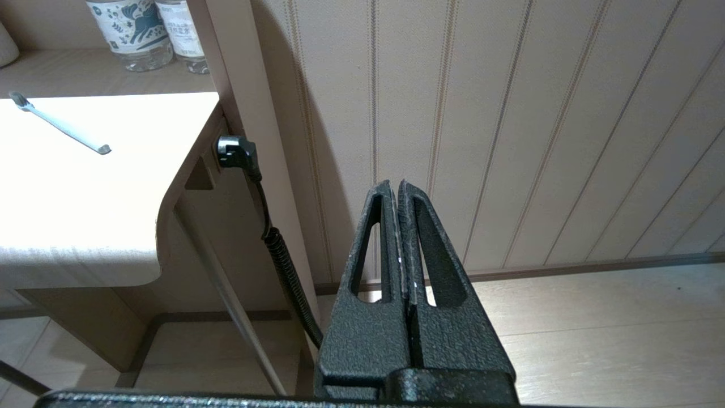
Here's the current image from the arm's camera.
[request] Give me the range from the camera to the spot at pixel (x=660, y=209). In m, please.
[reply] 0.906m
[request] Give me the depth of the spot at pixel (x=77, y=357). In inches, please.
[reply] 39.2in
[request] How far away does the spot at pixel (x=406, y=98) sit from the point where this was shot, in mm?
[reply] 642mm
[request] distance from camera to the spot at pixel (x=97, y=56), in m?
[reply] 0.506m
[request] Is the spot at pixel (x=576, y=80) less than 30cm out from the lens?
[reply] no
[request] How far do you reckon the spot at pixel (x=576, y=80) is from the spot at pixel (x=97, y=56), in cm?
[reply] 75.4cm
